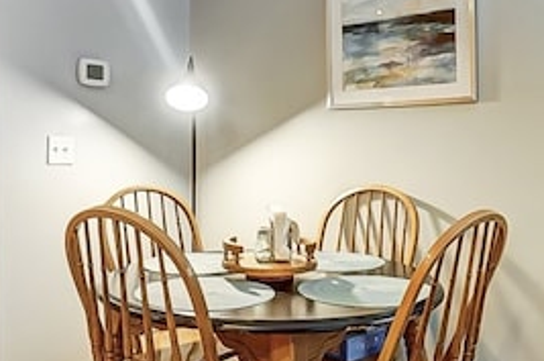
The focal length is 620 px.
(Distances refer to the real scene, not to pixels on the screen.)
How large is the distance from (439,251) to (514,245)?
3.07 feet

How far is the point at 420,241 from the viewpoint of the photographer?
2.43 metres

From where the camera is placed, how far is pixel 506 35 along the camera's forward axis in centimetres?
222

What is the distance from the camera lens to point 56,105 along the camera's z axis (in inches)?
105

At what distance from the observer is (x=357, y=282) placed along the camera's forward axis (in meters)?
1.86

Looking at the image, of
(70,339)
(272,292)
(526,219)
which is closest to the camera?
(272,292)

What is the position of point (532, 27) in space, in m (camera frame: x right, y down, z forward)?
(0.91, -0.53, 2.16)

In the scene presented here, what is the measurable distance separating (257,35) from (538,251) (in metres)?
1.60

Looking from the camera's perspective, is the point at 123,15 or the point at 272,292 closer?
the point at 272,292

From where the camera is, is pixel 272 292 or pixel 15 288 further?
pixel 15 288

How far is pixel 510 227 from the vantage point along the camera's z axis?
2199 millimetres

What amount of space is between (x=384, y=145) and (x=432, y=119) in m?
0.24

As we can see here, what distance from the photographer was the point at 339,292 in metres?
1.72

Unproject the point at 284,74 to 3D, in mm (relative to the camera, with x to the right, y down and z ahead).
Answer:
(58, -490, 2882)

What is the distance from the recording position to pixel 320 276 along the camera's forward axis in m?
1.96

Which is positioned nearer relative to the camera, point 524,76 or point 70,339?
point 524,76

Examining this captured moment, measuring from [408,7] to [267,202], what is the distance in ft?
3.62

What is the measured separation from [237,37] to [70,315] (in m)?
1.52

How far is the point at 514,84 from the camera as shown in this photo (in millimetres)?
2196

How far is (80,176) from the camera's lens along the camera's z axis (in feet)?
9.09

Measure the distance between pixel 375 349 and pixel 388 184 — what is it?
0.72 metres

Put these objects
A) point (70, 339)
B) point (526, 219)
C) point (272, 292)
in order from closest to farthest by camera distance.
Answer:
point (272, 292) → point (526, 219) → point (70, 339)

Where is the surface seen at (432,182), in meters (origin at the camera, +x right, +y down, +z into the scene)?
(0.62, 0.01, 2.40)
